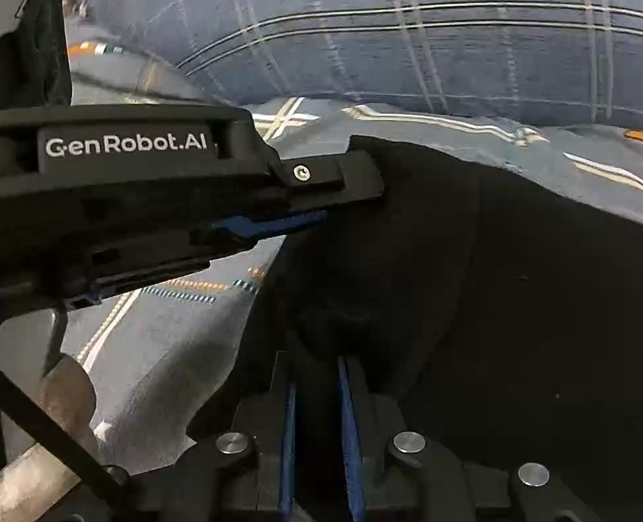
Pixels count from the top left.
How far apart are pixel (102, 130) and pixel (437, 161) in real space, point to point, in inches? Just about 4.6 in.
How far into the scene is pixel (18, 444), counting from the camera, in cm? Looks like 8.2 cm.
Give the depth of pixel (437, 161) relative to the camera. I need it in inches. 5.7 in from the camera.
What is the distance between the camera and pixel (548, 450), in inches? Depth: 3.4 in.
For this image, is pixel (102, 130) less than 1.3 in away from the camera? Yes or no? No
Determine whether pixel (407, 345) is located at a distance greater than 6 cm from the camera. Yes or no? Yes
